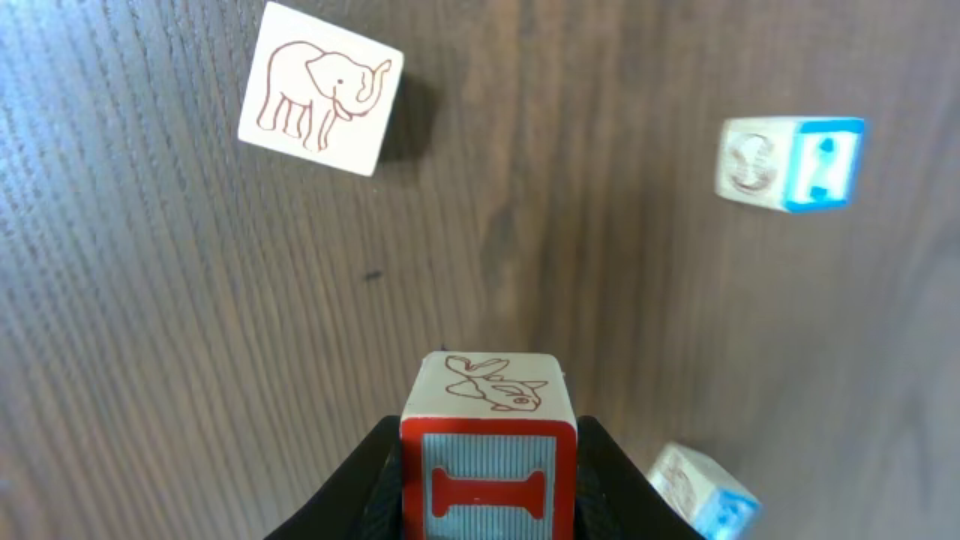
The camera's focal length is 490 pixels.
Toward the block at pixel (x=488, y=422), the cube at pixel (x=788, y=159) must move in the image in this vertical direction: down.
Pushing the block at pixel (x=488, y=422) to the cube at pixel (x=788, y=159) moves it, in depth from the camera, farther
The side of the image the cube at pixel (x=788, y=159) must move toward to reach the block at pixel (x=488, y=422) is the left.
